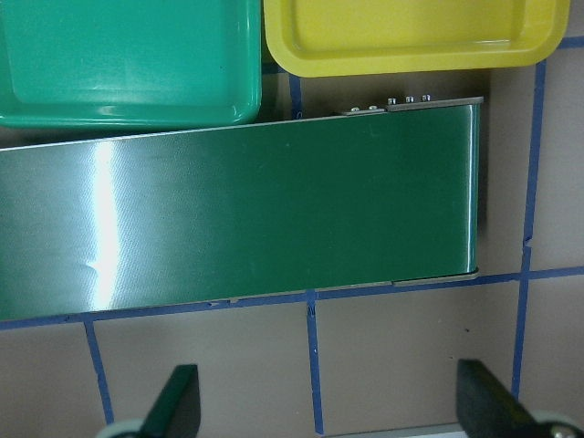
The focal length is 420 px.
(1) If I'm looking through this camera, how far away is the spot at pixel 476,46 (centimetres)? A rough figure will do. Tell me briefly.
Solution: The spot at pixel 476,46 appears at a camera distance of 39 cm.
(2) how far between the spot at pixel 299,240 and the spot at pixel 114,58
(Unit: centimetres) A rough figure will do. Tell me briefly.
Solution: distance from the spot at pixel 299,240 to the spot at pixel 114,58 is roughly 23 cm
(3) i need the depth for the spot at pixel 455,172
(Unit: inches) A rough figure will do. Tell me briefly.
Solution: The spot at pixel 455,172 lies at roughly 14 in from the camera.
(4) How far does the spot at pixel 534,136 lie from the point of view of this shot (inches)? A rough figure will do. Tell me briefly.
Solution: Looking through the camera, the spot at pixel 534,136 is about 17 in away.
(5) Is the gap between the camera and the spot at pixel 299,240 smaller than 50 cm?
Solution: yes
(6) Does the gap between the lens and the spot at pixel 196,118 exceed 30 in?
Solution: no
